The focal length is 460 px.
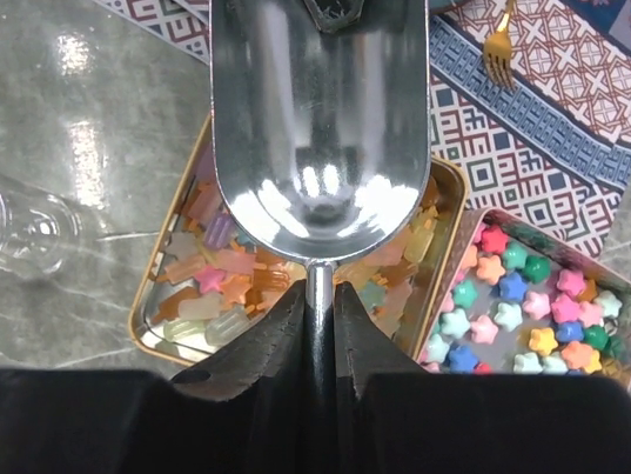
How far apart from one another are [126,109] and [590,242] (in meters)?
0.39

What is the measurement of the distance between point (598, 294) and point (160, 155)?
1.235 ft

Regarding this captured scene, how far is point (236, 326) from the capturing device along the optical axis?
33.1 centimetres

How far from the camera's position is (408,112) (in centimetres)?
12.0

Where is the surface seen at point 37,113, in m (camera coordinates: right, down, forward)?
(-0.192, -0.085, 0.326)

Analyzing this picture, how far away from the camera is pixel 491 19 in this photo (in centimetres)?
38.9

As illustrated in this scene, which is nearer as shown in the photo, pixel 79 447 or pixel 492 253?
pixel 79 447

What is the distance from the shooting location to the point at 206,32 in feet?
1.13

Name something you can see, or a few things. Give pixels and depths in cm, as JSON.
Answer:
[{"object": "gold fork", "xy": [498, 37], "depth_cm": 38.9}, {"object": "shiny metal scoop", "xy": [319, 108], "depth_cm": 12.3}]

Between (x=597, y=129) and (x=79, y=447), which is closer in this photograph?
(x=79, y=447)

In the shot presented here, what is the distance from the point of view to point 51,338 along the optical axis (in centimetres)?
32.2

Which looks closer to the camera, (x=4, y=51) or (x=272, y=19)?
(x=272, y=19)

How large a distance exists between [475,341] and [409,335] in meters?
0.07

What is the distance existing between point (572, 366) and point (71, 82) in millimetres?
438

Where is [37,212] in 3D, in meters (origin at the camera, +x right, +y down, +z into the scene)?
(-0.190, -0.017, 0.323)

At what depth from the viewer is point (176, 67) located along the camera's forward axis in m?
0.34

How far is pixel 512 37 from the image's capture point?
39.3cm

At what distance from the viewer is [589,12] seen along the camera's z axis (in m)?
0.41
